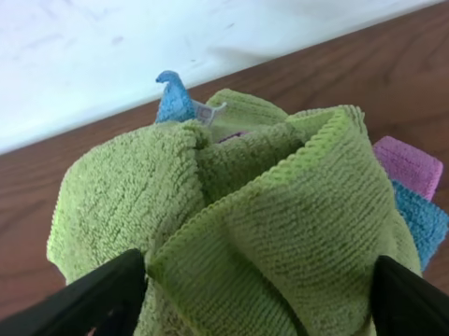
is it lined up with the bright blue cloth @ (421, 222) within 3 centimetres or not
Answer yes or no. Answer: No
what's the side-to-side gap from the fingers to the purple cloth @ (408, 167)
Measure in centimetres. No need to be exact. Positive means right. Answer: 9
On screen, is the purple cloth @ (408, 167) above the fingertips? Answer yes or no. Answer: Yes
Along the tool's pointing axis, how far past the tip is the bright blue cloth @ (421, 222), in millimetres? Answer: 38
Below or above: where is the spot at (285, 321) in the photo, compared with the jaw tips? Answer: Below
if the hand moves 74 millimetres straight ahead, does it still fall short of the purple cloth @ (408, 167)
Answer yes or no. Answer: Yes
